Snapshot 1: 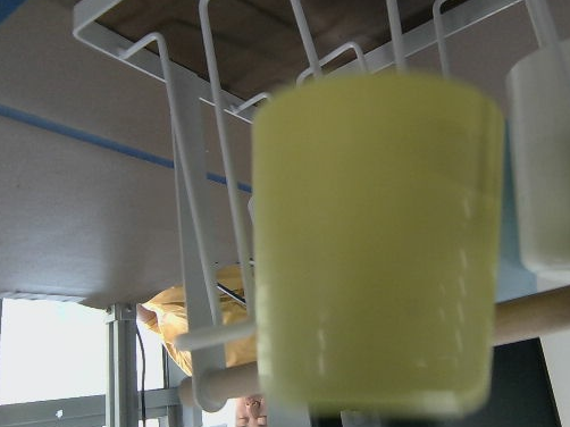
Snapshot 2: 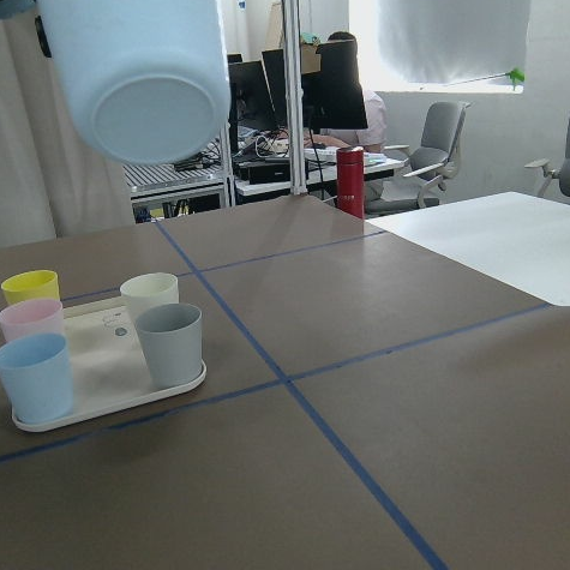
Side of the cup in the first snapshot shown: right.
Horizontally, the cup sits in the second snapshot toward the left.
